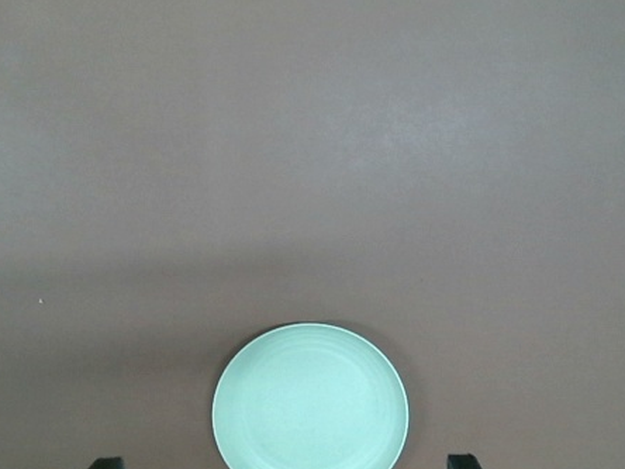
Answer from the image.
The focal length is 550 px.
Measured from the camera, the surface at 589,338 is sixty-one centimetres away.
The distance from the surface at 621,38 to the surface at 13,48 is sixty-five centimetres.
In camera coordinates, the surface at 44,214 has a depth of sixty-two centimetres.
The surface at 13,48 appears at a camera distance of sixty centimetres.
The surface at 469,172 sits sixty centimetres from the camera.
The z-distance from the camera to the surface at 621,38 is fifty-eight centimetres.
In this image, the depth of the surface at 76,345 is roughly sixty-three centimetres.
